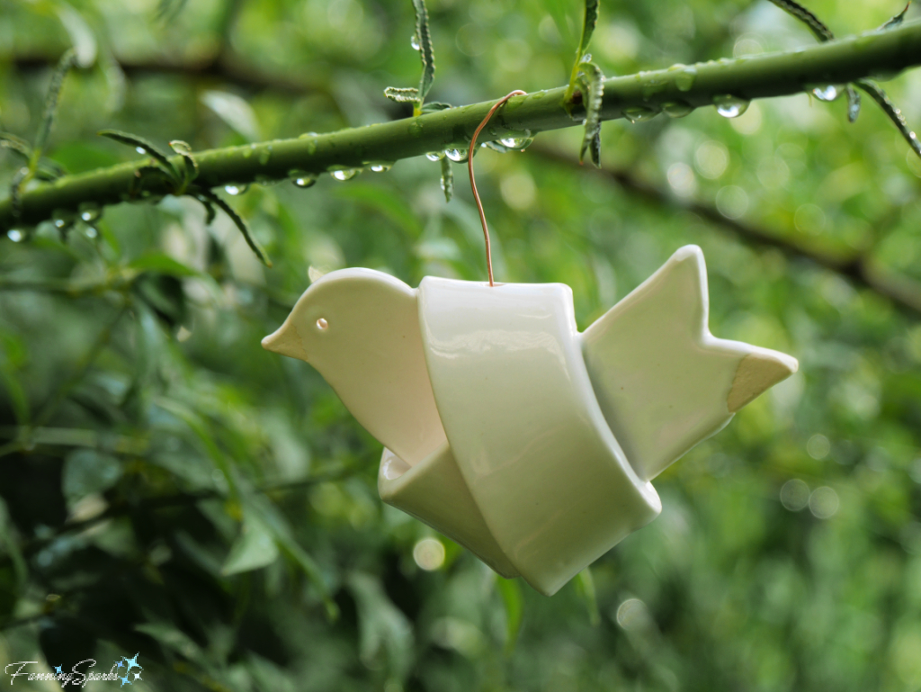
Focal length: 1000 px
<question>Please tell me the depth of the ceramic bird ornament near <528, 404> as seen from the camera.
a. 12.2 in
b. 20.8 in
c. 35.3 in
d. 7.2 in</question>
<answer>d</answer>
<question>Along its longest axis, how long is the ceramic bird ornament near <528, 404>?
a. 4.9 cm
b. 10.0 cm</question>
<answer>b</answer>
